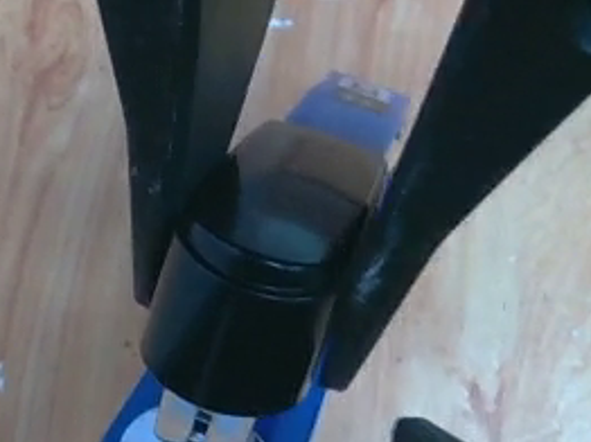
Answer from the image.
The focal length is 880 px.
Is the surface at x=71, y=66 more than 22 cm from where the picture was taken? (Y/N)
Y
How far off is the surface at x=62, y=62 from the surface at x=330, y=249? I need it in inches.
Approx. 8.7 in
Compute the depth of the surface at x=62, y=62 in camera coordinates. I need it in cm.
Approx. 31.7 cm
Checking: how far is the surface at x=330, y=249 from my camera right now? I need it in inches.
Approx. 4.9 in
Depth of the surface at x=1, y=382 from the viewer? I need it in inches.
Approx. 10.3 in
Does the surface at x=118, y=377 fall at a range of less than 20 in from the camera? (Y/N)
Y
